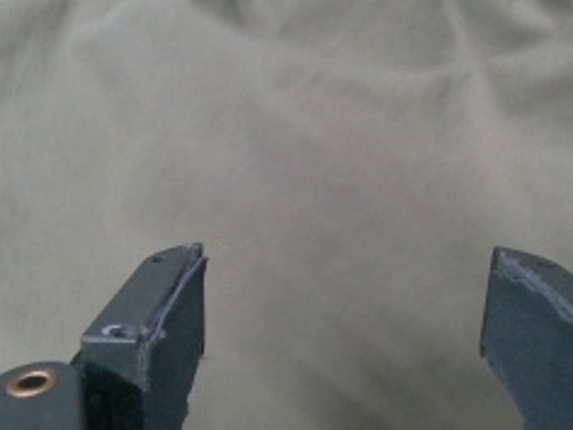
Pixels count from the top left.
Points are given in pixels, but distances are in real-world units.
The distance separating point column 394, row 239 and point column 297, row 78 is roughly 3.3 inches.
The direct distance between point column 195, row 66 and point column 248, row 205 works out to 3.0 inches.
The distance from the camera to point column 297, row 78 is 8.4 inches.
